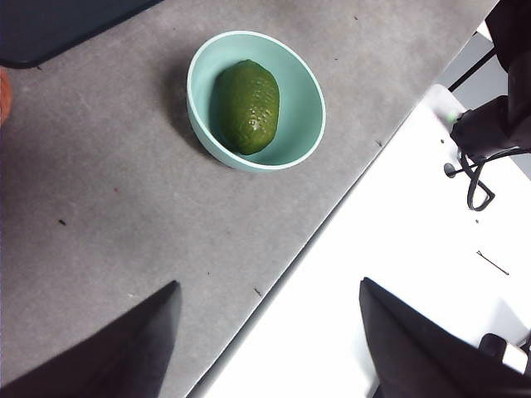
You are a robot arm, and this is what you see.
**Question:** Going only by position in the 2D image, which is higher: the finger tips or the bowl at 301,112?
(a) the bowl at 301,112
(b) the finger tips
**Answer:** (a) the bowl at 301,112

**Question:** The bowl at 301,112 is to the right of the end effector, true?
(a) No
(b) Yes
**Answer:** (b) Yes

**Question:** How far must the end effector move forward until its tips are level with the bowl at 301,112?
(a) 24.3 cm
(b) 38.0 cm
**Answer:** (a) 24.3 cm

